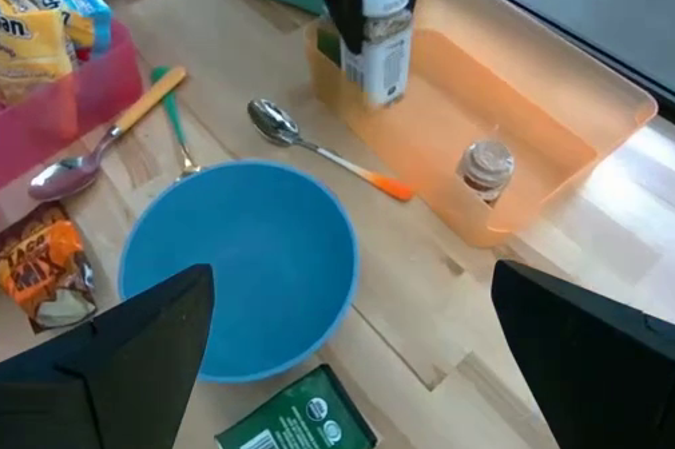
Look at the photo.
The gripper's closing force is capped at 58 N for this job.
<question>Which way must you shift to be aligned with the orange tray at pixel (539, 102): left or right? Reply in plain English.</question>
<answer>To reach the orange tray at pixel (539, 102), the hand has to go right.</answer>
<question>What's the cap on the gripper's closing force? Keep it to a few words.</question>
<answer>58 N at most</answer>
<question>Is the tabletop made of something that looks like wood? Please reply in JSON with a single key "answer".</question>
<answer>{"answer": "yes"}</answer>
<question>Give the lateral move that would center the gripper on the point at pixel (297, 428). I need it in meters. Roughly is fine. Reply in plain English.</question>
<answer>The horizontal offset in the image from the tool tip to the point at pixel (297, 428) is 0.03 m left.</answer>
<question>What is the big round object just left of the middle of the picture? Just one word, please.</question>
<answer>Bowl</answer>
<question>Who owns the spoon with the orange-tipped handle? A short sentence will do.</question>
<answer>The photo can't tell me who owns that spoon.</answer>
